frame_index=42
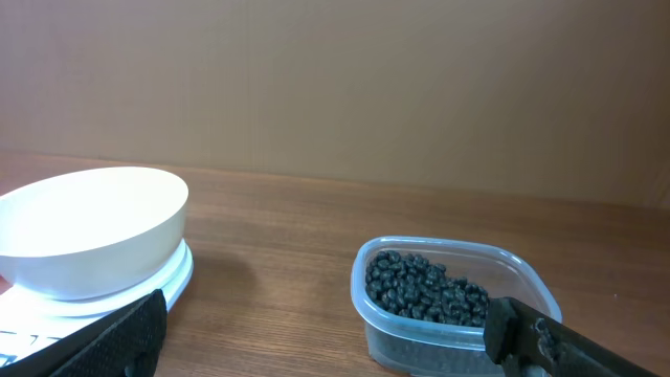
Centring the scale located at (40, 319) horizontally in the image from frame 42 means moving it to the right.
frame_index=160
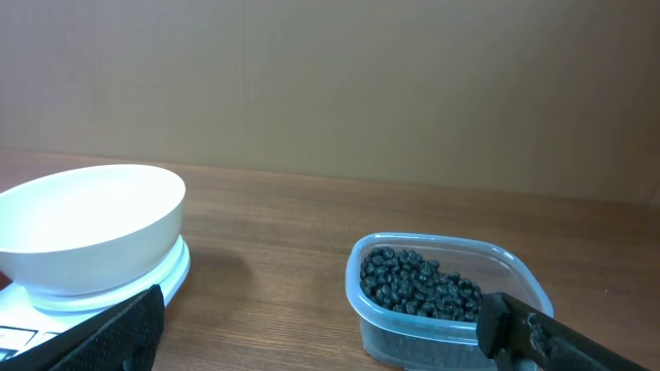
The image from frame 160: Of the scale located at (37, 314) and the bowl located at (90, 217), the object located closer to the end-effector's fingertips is the scale.
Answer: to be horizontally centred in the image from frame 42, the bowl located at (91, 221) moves right.
